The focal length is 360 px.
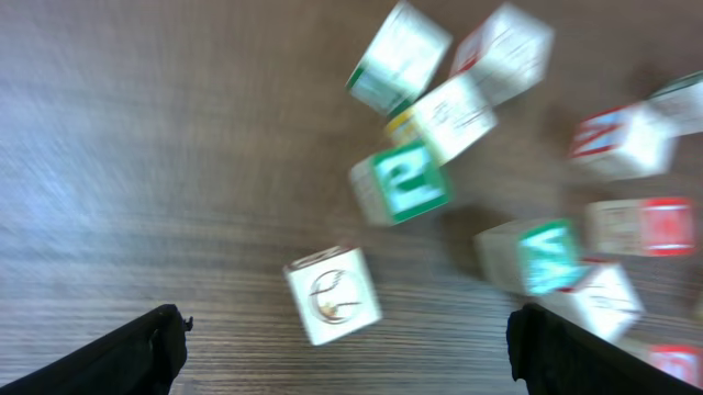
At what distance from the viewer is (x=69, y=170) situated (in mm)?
143

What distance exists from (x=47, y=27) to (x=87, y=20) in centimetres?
1.5

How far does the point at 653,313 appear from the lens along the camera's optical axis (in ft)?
0.708

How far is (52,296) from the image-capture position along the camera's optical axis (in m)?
0.138

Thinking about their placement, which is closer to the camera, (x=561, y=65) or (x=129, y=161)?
(x=129, y=161)

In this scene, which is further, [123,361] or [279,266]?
[279,266]

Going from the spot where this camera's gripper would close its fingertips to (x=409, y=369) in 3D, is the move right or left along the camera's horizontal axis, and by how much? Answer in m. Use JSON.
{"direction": "right", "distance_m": 0.029}

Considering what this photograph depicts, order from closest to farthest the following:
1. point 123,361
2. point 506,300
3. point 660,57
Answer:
point 123,361 → point 506,300 → point 660,57

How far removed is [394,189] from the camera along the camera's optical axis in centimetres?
14.7

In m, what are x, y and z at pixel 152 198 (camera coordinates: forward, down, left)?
(0.150, 0.000, 0.084)

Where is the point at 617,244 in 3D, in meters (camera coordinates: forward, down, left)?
(0.197, 0.026, -0.148)

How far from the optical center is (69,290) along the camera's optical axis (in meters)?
0.140

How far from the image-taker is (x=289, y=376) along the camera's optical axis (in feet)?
0.520

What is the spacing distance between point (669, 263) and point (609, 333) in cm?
9.5

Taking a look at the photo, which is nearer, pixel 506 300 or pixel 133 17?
pixel 133 17

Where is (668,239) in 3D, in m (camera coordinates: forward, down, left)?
(0.185, 0.022, -0.166)

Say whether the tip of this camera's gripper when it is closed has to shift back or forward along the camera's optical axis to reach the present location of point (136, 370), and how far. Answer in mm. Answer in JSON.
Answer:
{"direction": "back", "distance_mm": 19}

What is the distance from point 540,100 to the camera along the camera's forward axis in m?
0.206

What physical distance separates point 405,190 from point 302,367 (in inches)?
3.62

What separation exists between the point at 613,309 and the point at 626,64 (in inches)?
6.23

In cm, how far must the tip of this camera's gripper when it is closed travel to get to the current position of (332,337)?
4.7

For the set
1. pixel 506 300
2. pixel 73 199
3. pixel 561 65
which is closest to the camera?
pixel 73 199

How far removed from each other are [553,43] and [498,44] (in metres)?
0.074

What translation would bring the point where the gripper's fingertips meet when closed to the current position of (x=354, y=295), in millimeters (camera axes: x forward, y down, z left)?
(44, 4, -2)

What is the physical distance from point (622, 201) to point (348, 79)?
0.527 ft

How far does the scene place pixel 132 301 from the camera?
145 millimetres

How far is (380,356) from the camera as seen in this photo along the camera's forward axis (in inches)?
6.69
